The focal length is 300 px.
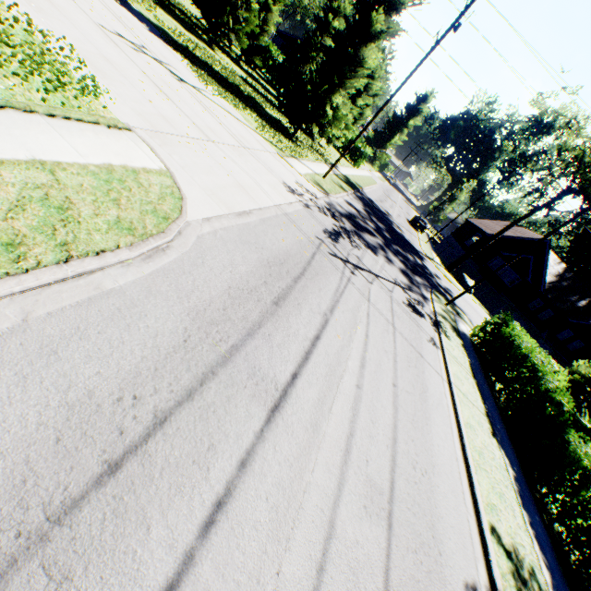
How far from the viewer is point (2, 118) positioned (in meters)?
4.77

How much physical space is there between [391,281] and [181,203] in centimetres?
1124

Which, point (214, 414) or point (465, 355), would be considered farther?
point (465, 355)

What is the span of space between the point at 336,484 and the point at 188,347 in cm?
315

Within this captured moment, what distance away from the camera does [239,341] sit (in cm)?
525

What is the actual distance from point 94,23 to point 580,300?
185 feet

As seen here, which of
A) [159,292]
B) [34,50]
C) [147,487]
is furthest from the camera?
[34,50]

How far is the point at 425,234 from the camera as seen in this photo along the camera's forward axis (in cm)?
4719

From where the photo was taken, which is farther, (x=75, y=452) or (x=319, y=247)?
(x=319, y=247)

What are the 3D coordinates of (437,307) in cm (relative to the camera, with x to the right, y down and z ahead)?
(842, 74, 1755)

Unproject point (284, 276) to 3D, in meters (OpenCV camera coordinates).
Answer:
(-0.28, -0.50, 7.82)

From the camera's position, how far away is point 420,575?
462 centimetres

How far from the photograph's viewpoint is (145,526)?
285cm

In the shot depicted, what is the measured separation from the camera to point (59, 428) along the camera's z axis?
2900 mm

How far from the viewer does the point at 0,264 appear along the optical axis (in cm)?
338

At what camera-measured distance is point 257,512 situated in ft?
11.8

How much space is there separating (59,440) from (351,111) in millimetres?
32596

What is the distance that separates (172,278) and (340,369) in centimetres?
408

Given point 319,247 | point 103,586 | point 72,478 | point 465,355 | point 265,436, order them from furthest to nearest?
point 465,355
point 319,247
point 265,436
point 72,478
point 103,586

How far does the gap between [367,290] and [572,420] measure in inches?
348

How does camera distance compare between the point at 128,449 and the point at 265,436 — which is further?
the point at 265,436

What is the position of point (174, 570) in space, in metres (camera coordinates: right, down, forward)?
(-1.15, 2.59, 2.79)

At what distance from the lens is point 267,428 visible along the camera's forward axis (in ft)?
14.7
